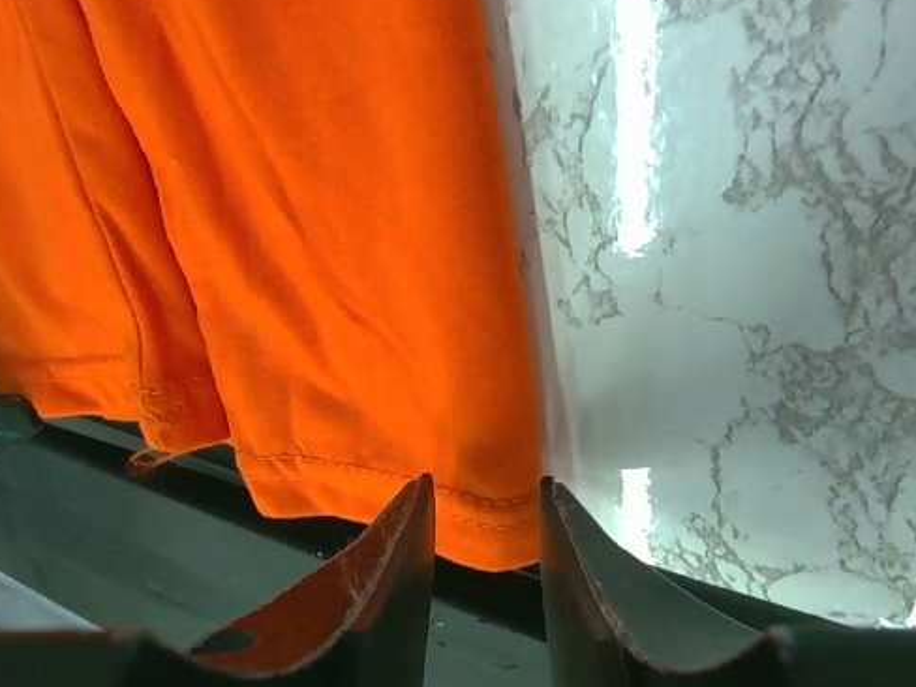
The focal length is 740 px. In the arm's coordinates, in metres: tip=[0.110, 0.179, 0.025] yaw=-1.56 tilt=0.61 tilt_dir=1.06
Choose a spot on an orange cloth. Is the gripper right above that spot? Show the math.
Orange cloth: pixel (207, 171)
Where the gripper would land: (488, 492)
Offset right in the image ~ -0.074 m
Offset up in the image ~ 0.054 m
Image right, in the arm's axes = (cos(yaw), sin(yaw)) = (cos(-1.56), sin(-1.56)) = (0.011, -1.000)
Image up, in the arm's axes = (-sin(yaw), cos(yaw)) = (1.000, 0.011)
Move = offset right * image right + offset up * image up = -0.074 * (0.011, -1.000) + 0.054 * (1.000, 0.011) = (0.053, 0.075) m
Goal = tip + move = (0.110, 0.179) + (0.053, 0.075) = (0.163, 0.254) m
Length of the move = sqrt(0.053**2 + 0.075**2) = 0.092 m
Lined up (within 0.02 m)? 0.092 >= 0.02, so no
